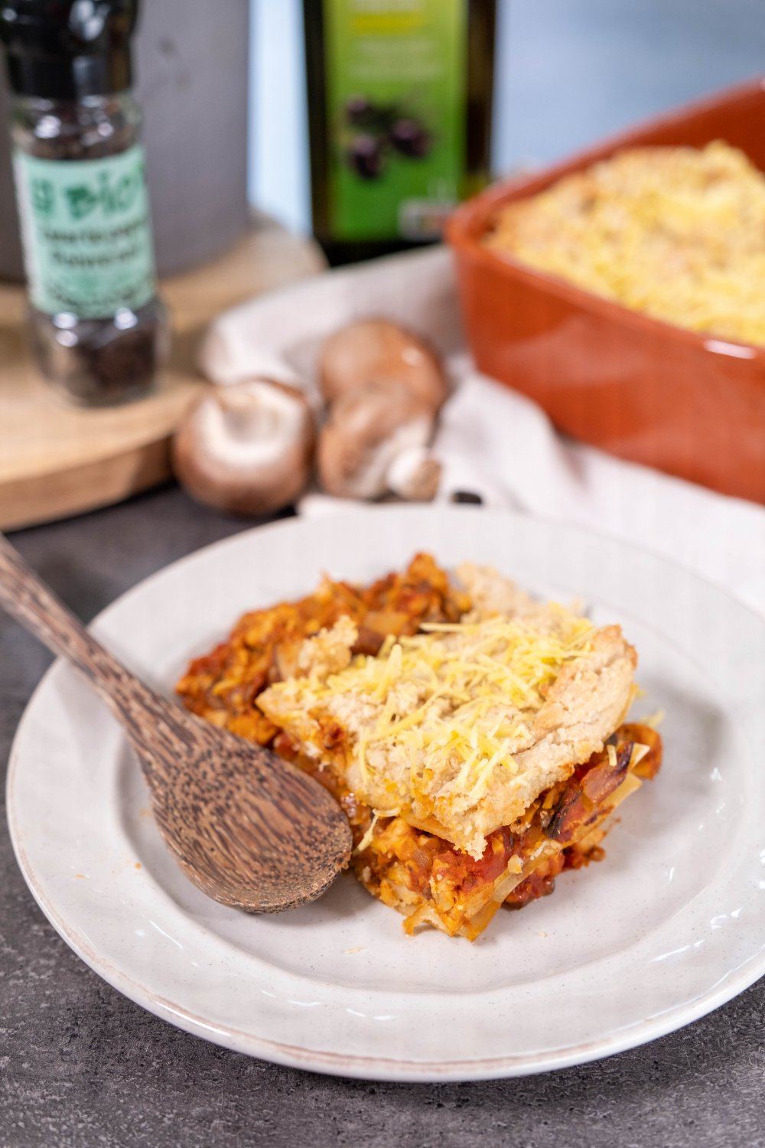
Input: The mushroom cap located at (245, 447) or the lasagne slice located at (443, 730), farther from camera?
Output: The mushroom cap.
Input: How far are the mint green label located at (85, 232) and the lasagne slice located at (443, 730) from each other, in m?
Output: 0.290 m.
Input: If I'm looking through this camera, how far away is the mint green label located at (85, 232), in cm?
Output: 73.9 cm.
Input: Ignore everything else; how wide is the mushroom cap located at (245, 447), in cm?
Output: 5.5 cm.
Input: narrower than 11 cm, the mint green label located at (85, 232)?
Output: Yes.
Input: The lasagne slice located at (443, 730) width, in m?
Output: 0.106 m.
